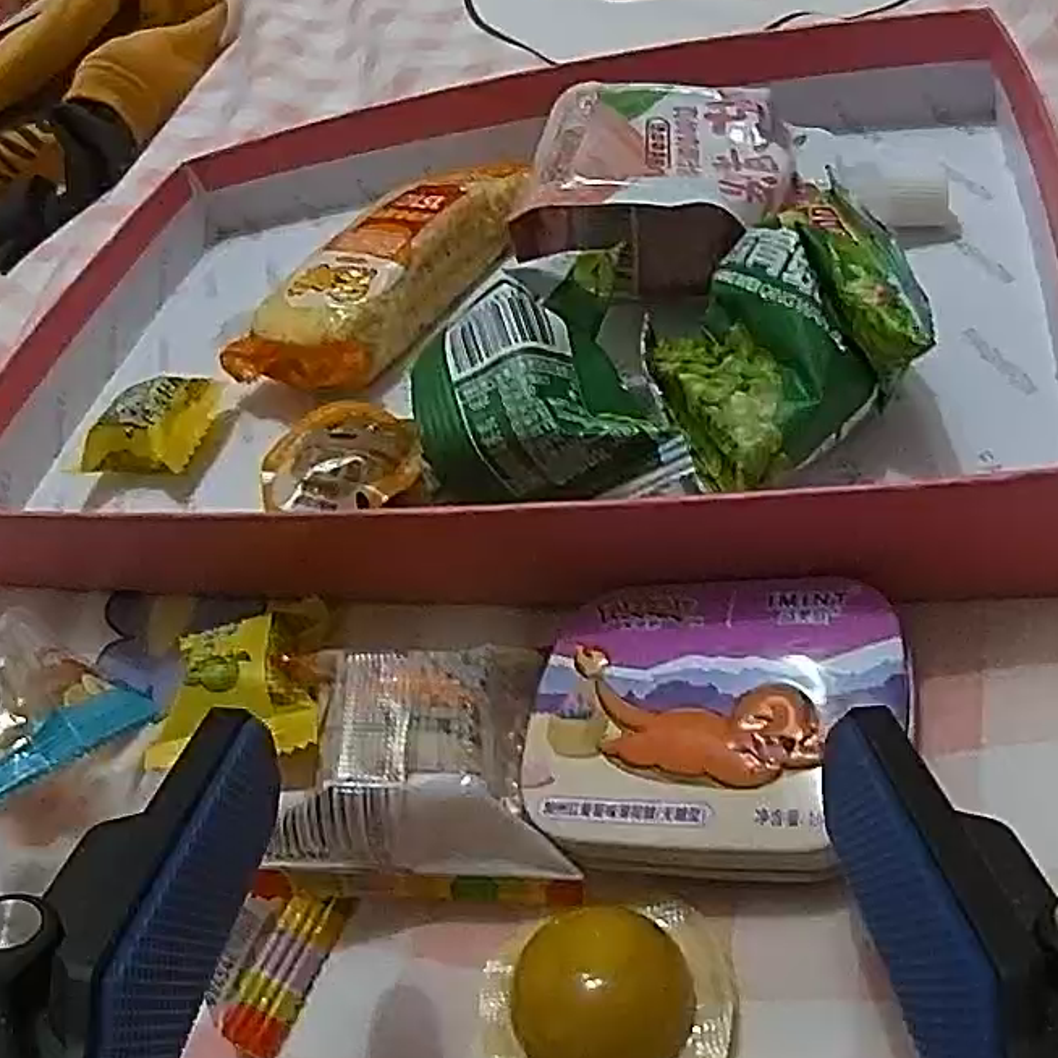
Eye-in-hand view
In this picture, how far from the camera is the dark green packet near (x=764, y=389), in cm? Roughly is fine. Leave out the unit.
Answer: 17
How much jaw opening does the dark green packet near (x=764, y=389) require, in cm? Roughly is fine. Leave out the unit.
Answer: 3
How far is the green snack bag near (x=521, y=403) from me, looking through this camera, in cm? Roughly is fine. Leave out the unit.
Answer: 17
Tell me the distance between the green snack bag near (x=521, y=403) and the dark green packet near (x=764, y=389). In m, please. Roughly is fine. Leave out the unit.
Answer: 0.04
